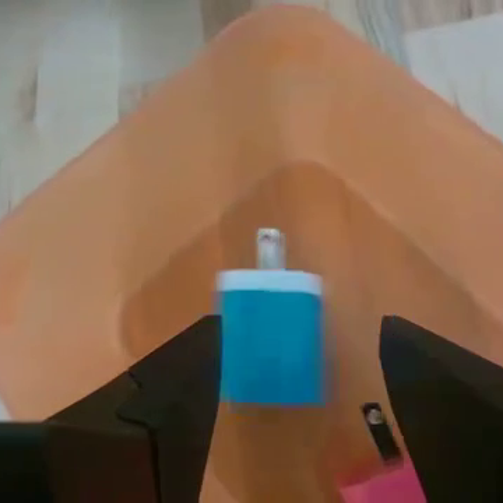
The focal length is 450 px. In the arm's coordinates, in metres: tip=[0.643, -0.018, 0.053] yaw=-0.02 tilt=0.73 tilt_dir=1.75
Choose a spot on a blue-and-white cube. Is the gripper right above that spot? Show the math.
Blue-and-white cube: at (270, 336)
Going straight down, the gripper lands at: (312, 348)
Error right in the image: about -0.012 m
Error up in the image: about 0.004 m
Image right, in the arm's axes = (cos(yaw), sin(yaw)) = (cos(-0.02), sin(-0.02)) = (1.000, -0.020)
Image up, in the arm's axes = (-sin(yaw), cos(yaw)) = (0.020, 1.000)
Move = error right * image right + error up * image up = -0.012 * (1.000, -0.020) + 0.004 * (0.020, 1.000) = (-0.012, 0.004) m
Goal = tip + move = (0.643, -0.018) + (-0.012, 0.004) = (0.631, -0.014) m
Length of the move = sqrt((-0.012)^2 + 0.004^2) = 0.013 m
Lined up (within 0.02 m)? 0.013 < 0.02, so yes
